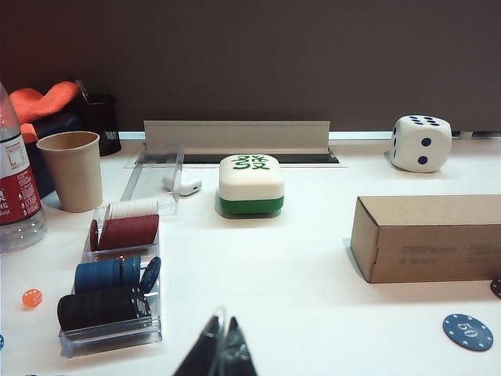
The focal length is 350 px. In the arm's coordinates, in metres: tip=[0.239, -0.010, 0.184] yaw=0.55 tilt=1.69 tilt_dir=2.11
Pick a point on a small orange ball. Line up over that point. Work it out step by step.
Small orange ball: at (32, 297)
Spot straight below the gripper: below the image
Gap right in the image ≈ -0.202 m
Gap up in the image ≈ 0.193 m
Image right, in the arm's axes = (cos(yaw), sin(yaw)) = (cos(0.55), sin(0.55)) = (0.853, 0.523)
Image up, in the arm's axes = (-sin(yaw), cos(yaw)) = (-0.523, 0.853)
Move = gap right · image right + gap up · image up = -0.202 · (0.853, 0.523) + 0.193 · (-0.523, 0.853) = (-0.273, 0.059) m
New position = tip + move = (0.239, -0.010) + (-0.273, 0.059) = (-0.034, 0.049) m
Distance to move = √((-0.273)² + 0.059²) = 0.279 m
Lined up to begin with (within 0.02 m)? 0.279 ≥ 0.02, so no
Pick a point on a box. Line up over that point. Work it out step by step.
Box: at (408, 238)
Spot straight below the gripper: below the image
Gap right in the image ≈ 0.150 m
Gap up in the image ≈ 0.224 m
Image right, in the arm's axes = (cos(yaw), sin(yaw)) = (cos(0.55), sin(0.55)) = (0.853, 0.523)
Image up, in the arm's axes = (-sin(yaw), cos(yaw)) = (-0.523, 0.853)
Move = gap right · image right + gap up · image up = 0.150 · (0.853, 0.523) + 0.224 · (-0.523, 0.853) = (0.011, 0.270) m
New position = tip + move = (0.239, -0.010) + (0.011, 0.270) = (0.250, 0.260) m
Distance to move = √(0.011² + 0.270²) = 0.270 m
Lined up to begin with (within 0.02 m)? 0.270 ≥ 0.02, so no
